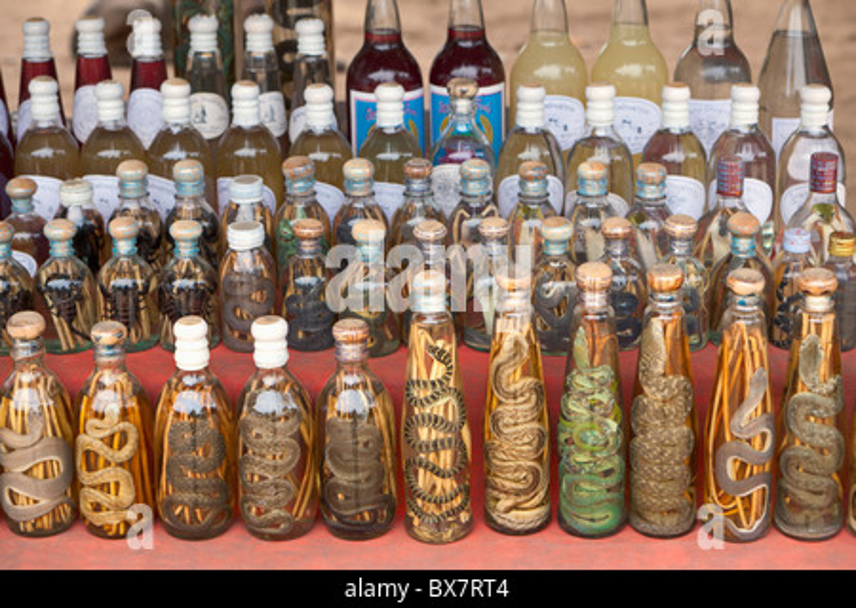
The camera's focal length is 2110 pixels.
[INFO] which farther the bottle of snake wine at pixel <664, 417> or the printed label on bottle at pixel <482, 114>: the printed label on bottle
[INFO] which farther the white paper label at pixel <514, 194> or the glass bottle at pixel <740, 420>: the white paper label
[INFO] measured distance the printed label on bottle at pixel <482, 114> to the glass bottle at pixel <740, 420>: 0.5 metres
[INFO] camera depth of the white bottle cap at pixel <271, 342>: 1.7 metres
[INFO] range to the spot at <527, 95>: 1.9 metres
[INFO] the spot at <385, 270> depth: 1.8 metres
